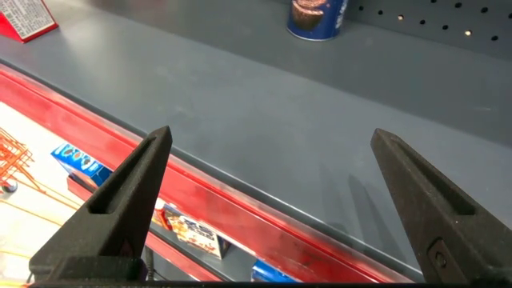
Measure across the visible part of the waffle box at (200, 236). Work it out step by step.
Physical span ≈ 13.7 cm
Edge pixels: (165, 217), (226, 251)
Span in the image = √((226 - 165)² + (251 - 217)²) = 70 px
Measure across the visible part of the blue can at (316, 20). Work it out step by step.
Physical span ≈ 6.4 cm
Edge pixels: (288, 20), (342, 20)
Span in the image = 342 - 288 = 54 px
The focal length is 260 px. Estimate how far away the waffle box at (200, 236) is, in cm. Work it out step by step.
Distance from the camera = focal length × physical span / span in the image = 260 × 13.7 / 70 = 50.9 cm
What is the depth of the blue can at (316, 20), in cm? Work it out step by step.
Distance from the camera = focal length × physical span / span in the image = 260 × 6.4 / 54 = 30.8 cm
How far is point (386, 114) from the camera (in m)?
0.257
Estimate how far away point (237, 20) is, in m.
0.339
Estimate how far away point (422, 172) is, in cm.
9.5
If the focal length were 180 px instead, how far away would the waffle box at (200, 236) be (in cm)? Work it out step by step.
Distance from the camera = focal length × physical span / span in the image = 180 × 13.7 / 70 = 35.2 cm
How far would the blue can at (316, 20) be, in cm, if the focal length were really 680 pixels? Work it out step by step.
Distance from the camera = focal length × physical span / span in the image = 680 × 6.4 / 54 = 80.6 cm
